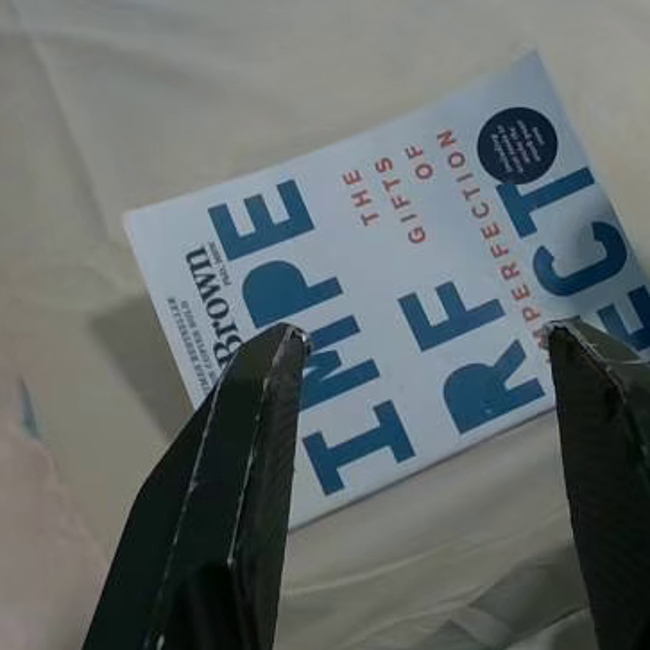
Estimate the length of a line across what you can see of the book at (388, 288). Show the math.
Actual span ≈ 20.4 cm
Opposite edges: (186, 382), (604, 190)
Apparent span = √((604 − 186)² + (382 − 190)²) = 460 px
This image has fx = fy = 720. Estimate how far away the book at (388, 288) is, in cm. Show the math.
Distance from the camera = focal length × actual span / apparent span = 720 × 20.4 / 460 = 31.9 cm
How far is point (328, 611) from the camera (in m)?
0.303
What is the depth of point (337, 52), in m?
0.462
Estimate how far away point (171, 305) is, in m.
0.301
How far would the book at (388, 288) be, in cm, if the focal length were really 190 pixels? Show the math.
Distance from the camera = focal length × actual span / apparent span = 190 × 20.4 / 460 = 8.4 cm
